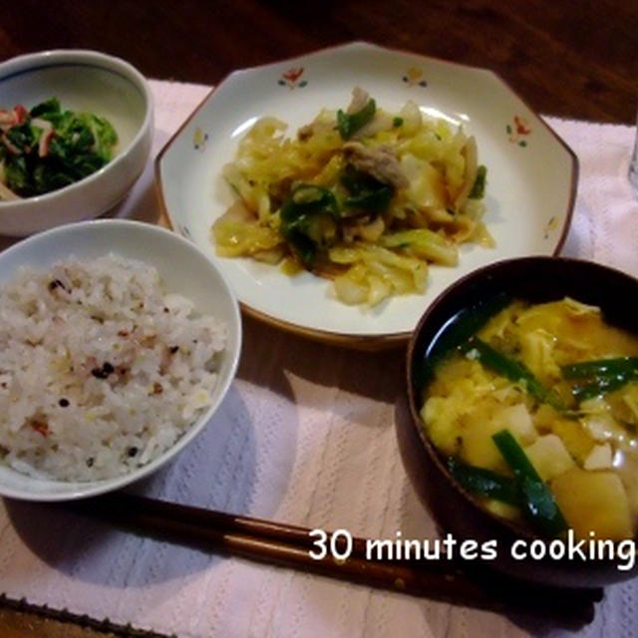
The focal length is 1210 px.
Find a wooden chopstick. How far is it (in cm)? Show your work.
Location: (348, 568)
Edge pixels: (61, 504), (591, 612)
Size in pixels = √((591 − 61)² + (612 − 504)²) = 541 px
True size ≈ 21.1 cm
Depth = focal length × true size ÷ size in pixels = 1210 × 21.1 ÷ 541 = 47.2 cm
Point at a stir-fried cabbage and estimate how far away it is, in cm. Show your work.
Location: (357, 198)
Edge pixels: (215, 222), (482, 194)
Size in pixels = √((482 − 215)² + (222 − 194)²) = 268 px
True size ≈ 13.0 cm
Depth = focal length × true size ÷ size in pixels = 1210 × 13.0 ÷ 268 = 58.7 cm
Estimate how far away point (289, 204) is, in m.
0.574
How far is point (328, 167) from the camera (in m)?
0.583
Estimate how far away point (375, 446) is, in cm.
51.4
